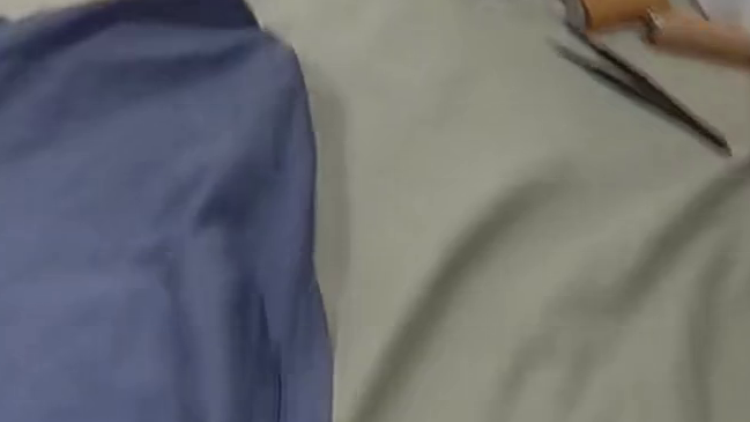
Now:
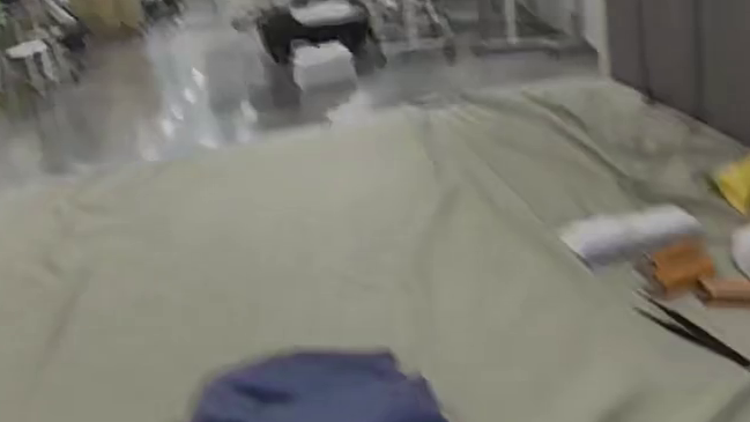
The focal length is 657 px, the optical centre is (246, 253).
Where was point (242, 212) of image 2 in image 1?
out of view
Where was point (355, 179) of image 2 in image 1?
out of view
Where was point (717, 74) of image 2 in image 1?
out of view
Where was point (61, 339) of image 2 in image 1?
out of view
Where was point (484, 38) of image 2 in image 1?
out of view
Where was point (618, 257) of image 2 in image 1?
out of view
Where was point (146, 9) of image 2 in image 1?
out of view
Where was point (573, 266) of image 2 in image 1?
out of view
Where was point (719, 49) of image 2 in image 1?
out of view
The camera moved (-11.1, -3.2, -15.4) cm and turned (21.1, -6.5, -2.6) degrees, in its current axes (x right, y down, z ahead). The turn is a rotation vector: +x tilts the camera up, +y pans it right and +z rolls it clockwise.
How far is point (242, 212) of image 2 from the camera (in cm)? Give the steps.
Match in image 1: out of view, so can't triangulate
Depth by eye ≈ 84.9 cm
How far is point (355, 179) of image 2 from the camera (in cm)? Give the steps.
Match in image 1: out of view, so can't triangulate
Depth by eye ≈ 87.0 cm
